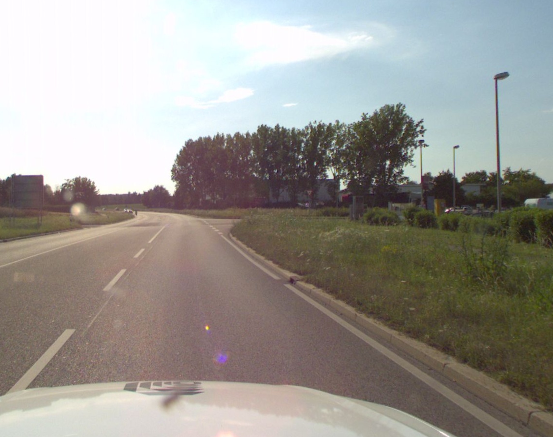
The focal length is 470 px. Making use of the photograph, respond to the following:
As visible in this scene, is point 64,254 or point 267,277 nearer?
point 267,277

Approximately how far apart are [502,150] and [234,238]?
13.9 metres

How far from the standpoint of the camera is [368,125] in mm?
85528

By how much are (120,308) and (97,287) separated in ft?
6.62

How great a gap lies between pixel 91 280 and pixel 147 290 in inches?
70.6

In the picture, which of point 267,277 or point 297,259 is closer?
point 267,277

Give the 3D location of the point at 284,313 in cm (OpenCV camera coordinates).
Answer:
(3, 135, 713)

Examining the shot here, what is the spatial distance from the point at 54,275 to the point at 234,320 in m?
5.72

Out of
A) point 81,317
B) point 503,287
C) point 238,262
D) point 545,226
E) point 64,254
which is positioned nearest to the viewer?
point 81,317

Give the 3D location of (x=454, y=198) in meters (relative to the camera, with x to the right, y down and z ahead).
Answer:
(23.19, -2.74, 74.08)

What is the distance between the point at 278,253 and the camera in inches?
508

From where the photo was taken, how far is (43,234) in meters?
27.1

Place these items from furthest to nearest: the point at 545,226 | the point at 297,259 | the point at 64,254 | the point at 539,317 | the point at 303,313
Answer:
the point at 545,226, the point at 64,254, the point at 297,259, the point at 303,313, the point at 539,317

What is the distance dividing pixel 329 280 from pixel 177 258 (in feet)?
21.7

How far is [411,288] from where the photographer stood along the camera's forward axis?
7951 millimetres

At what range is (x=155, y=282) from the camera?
957 centimetres

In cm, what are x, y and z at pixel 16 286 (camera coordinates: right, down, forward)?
(-509, 136, 840)

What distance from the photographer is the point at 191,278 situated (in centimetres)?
1026

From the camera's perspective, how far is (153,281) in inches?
377

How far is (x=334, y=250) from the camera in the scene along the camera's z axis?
1260cm

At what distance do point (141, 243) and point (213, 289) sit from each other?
474 inches

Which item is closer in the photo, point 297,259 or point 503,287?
point 503,287

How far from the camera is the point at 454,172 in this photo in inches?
2949
